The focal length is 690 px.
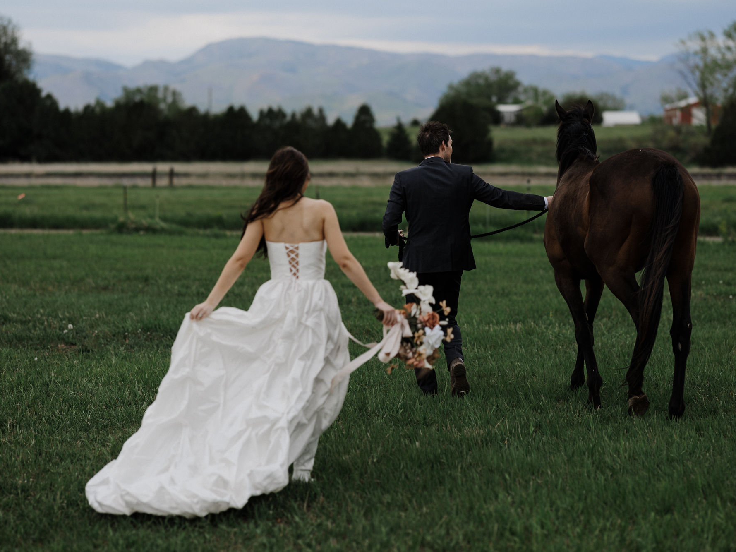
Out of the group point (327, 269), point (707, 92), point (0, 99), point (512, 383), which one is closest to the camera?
point (512, 383)

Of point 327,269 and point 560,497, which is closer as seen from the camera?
point 560,497

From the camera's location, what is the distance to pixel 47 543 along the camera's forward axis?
385 centimetres

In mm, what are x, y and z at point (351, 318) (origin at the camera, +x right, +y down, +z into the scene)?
(-239, 605, 9767)

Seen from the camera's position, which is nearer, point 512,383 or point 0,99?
point 512,383

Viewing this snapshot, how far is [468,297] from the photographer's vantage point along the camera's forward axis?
37.8ft

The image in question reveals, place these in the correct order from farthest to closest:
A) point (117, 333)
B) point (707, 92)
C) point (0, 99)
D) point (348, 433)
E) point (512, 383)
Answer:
point (707, 92) → point (0, 99) → point (117, 333) → point (512, 383) → point (348, 433)

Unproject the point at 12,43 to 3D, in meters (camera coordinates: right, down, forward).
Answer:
(-41.00, -26.83, 80.59)

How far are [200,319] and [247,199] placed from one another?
27.9m

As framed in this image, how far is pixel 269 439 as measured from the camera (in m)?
4.07

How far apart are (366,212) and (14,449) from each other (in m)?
20.4

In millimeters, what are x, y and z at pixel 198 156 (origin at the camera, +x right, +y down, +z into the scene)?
(-14132, -9953, 57893)

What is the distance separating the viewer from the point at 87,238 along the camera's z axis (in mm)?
19652

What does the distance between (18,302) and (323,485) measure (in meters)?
7.94

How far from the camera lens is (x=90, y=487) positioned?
4.11 meters

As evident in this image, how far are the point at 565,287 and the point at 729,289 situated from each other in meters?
6.60

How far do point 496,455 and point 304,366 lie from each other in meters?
1.54

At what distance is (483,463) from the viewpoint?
4744 mm

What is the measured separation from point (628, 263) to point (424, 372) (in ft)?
6.80

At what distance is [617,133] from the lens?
71.4 meters

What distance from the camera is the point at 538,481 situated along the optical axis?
14.2 feet

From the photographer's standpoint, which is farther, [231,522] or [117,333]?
[117,333]

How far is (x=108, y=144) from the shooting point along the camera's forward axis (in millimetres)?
57729
